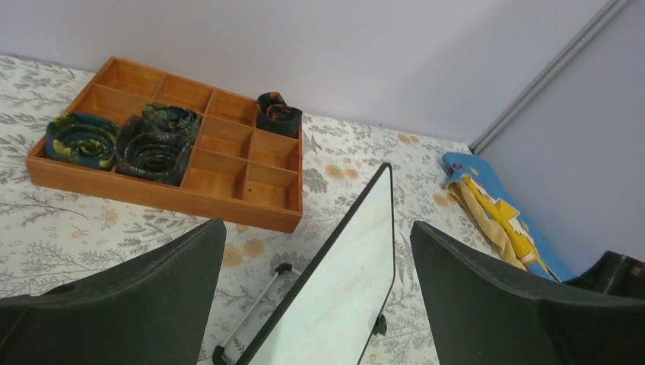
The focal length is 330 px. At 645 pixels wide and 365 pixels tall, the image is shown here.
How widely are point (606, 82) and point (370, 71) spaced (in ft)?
1.771

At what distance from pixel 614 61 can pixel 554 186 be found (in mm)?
301

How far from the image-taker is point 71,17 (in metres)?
0.503

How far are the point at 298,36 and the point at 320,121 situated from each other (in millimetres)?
199

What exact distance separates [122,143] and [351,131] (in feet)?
1.615

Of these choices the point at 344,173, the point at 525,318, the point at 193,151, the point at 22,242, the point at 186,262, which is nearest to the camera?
the point at 525,318

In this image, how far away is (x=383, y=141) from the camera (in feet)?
2.650

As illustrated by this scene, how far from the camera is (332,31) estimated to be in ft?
2.044

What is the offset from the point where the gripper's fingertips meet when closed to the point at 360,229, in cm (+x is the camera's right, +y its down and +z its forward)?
(3.9, 2.6, 18.6)

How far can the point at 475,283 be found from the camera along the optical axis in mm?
88

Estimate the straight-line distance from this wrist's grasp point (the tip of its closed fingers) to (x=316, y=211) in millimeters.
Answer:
419

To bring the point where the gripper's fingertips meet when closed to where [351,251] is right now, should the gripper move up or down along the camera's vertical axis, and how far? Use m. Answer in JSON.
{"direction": "down", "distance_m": 0.046}

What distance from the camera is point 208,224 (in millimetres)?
132

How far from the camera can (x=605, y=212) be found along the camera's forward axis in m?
0.717

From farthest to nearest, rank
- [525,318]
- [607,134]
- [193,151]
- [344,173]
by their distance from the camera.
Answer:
[607,134]
[344,173]
[193,151]
[525,318]

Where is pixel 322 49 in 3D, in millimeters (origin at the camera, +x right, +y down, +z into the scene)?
(-3, -271, 646)

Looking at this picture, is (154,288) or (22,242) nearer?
(154,288)

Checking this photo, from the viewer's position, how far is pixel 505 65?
792 millimetres

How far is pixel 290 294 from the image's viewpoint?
0.771 feet

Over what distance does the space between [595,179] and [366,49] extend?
0.600 meters

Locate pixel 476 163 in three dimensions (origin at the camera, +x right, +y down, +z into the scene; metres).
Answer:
(0.409, -0.060, 0.874)

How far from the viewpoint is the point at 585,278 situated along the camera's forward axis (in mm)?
358

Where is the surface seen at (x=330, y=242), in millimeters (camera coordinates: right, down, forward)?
(5, 49, 280)

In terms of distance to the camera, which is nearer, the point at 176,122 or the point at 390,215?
the point at 390,215

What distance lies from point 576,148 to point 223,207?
821 millimetres

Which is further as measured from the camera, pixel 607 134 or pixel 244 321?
pixel 607 134

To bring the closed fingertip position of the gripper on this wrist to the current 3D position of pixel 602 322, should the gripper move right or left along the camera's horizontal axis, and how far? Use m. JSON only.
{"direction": "right", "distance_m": 0.044}
